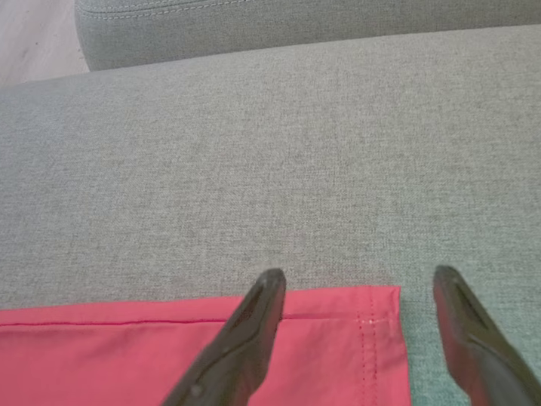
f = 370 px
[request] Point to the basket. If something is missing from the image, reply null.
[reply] null
